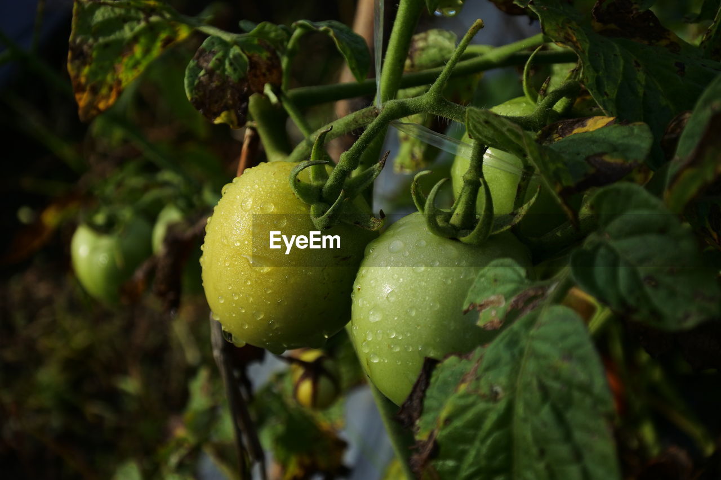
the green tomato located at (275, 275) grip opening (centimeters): 6.5
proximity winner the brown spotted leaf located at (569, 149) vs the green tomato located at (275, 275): brown spotted leaf
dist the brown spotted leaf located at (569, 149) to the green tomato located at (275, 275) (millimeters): 115
